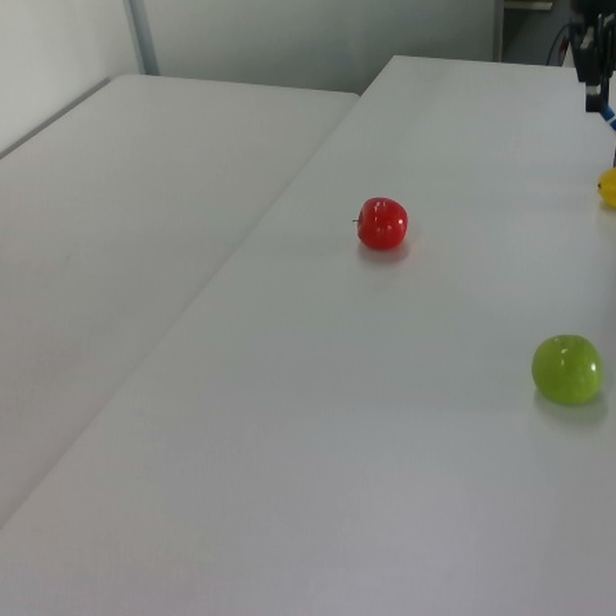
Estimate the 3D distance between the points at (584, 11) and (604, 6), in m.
0.024
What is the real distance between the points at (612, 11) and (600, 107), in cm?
12.4
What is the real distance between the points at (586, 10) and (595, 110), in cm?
12.9
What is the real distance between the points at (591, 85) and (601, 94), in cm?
2.0
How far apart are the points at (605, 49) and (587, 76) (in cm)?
3.9
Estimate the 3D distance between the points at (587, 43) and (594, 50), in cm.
1.4
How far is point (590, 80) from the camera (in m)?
1.060
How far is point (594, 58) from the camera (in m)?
1.027
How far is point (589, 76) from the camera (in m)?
1.061
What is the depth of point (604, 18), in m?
1.034
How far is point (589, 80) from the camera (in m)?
1.061
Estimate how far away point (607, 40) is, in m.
1.047
